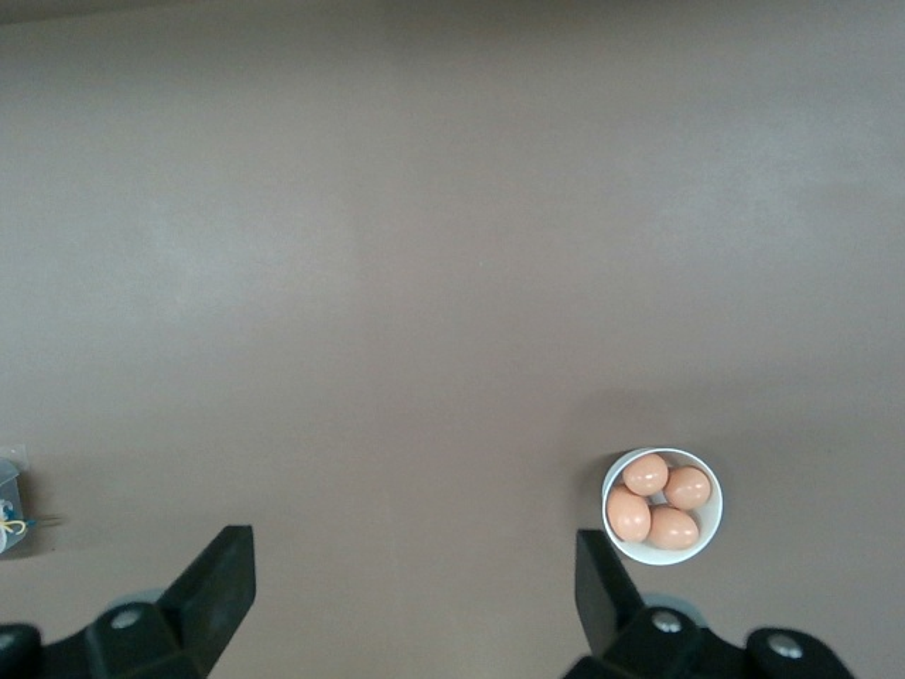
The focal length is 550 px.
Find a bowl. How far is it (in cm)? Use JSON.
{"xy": [709, 515], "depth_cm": 54.1}
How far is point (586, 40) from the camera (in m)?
0.537
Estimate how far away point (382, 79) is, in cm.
54.1
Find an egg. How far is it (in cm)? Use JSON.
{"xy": [627, 509], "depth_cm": 53.2}
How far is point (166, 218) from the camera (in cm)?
55.4
